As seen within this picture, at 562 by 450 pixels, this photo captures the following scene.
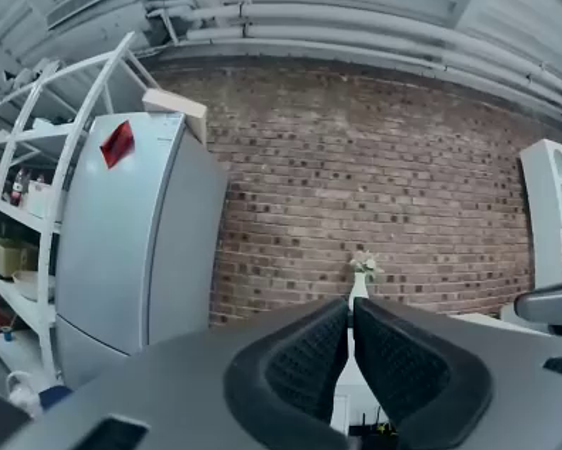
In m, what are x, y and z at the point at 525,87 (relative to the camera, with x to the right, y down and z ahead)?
(2.082, -1.213, 0.825)

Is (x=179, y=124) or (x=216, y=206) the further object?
(x=216, y=206)

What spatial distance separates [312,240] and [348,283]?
12.76 inches

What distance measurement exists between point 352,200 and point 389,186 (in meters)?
0.27

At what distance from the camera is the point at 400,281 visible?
3.738ft

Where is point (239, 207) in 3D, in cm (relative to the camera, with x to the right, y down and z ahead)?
(-25.7, -10.1, 135.7)

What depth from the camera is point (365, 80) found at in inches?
53.16

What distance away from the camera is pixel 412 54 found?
1.12m

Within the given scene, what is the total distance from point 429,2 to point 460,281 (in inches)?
87.39

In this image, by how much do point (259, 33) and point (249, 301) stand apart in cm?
181.5

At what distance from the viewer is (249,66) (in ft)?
5.00

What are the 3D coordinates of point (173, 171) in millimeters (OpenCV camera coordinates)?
(-416, -192, 818)

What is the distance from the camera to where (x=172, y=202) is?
0.84 metres

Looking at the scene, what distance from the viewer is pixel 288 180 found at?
1330 mm

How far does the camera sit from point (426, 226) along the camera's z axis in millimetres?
1146

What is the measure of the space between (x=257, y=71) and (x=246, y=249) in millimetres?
1347

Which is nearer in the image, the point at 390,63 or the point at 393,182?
the point at 393,182

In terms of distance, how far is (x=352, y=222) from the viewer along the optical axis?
1.23 meters

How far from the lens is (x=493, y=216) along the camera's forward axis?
1.05 m

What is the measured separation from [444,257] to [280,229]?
3.487 ft
